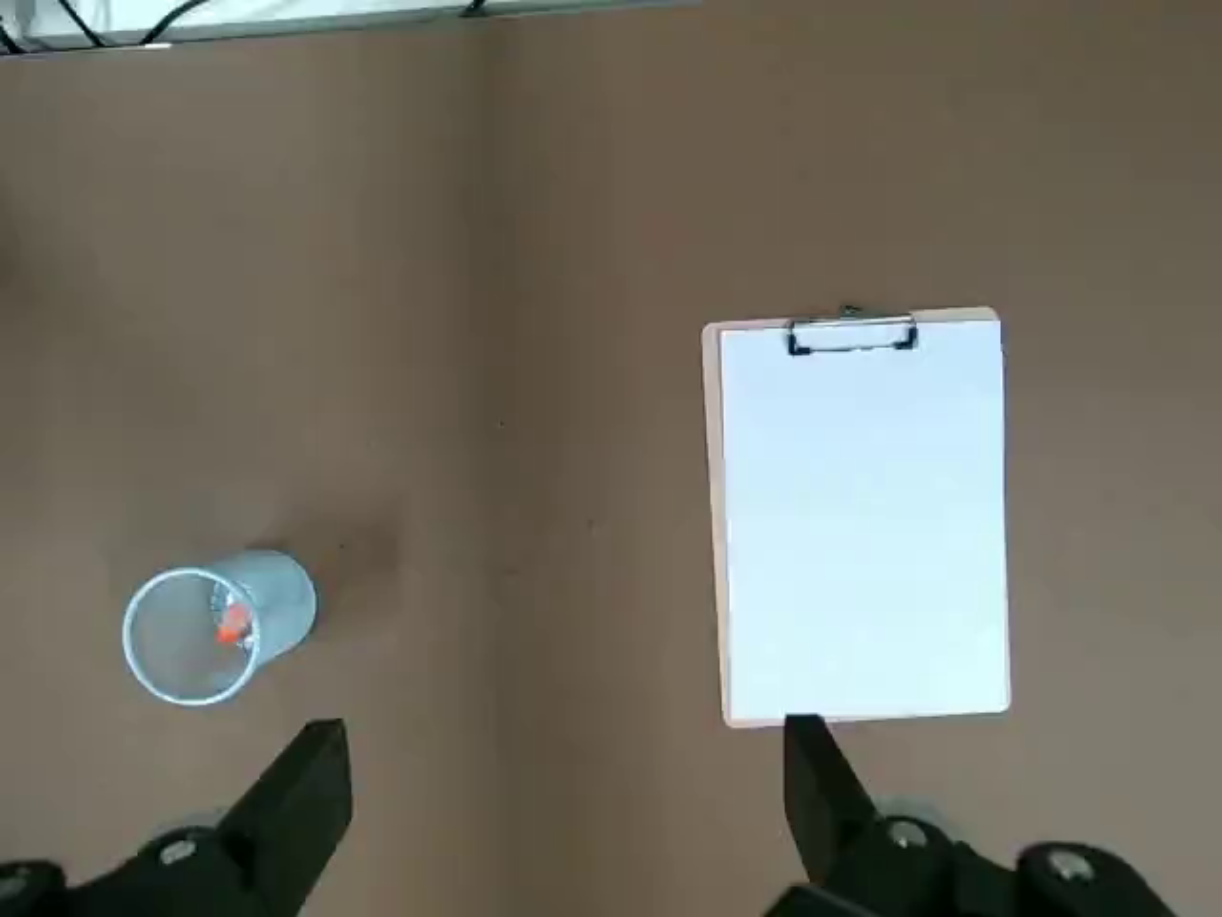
the clipboard width - 22.4cm
Distance (the blue cup near (x=207, y=627), the clipboard near (x=860, y=522)) - 49.0cm
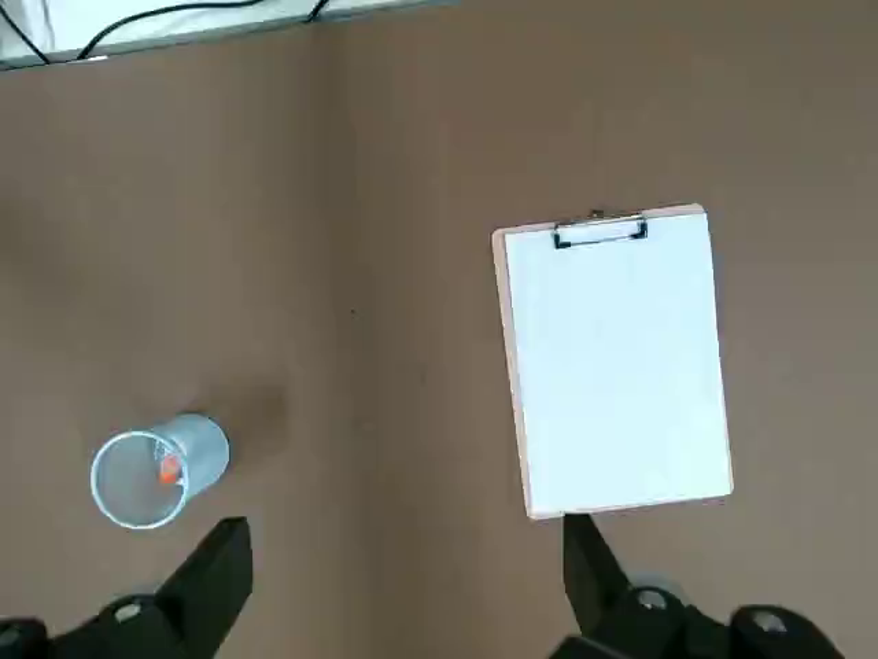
the flat white clipboard width - 22.3cm
Distance (the flat white clipboard near (x=618, y=360), the translucent blue plastic cup near (x=155, y=472)) - 49.2cm
